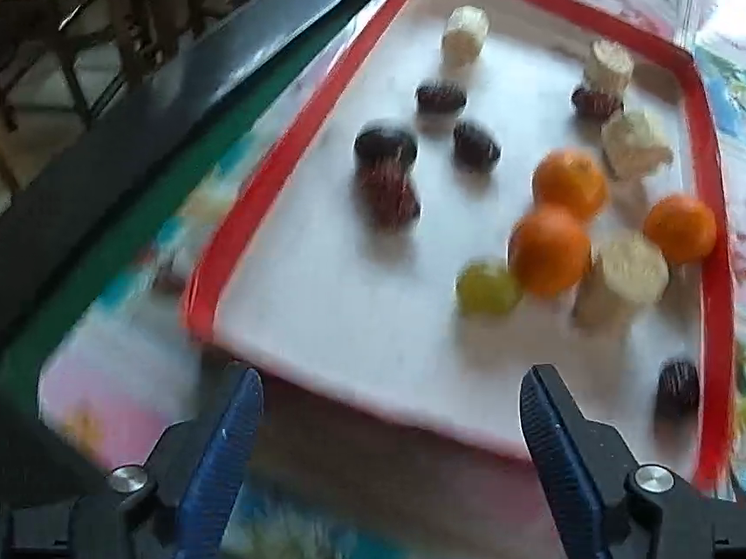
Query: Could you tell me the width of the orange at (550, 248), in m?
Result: The orange at (550, 248) is roughly 0.033 m across.
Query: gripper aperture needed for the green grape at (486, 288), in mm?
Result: The span of the green grape at (486, 288) from edge to edge is 25 mm.
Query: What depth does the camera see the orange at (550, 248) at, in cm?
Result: The distance from the camera to the orange at (550, 248) is 19.8 cm.
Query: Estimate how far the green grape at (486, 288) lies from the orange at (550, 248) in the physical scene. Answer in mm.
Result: The actual distance between the orange at (550, 248) and the green grape at (486, 288) is close to 29 mm.
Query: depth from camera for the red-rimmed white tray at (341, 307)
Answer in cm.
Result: The distance from the camera to the red-rimmed white tray at (341, 307) is 20.9 cm.
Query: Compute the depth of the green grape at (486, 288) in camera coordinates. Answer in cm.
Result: The green grape at (486, 288) lies at roughly 19.9 cm from the camera.
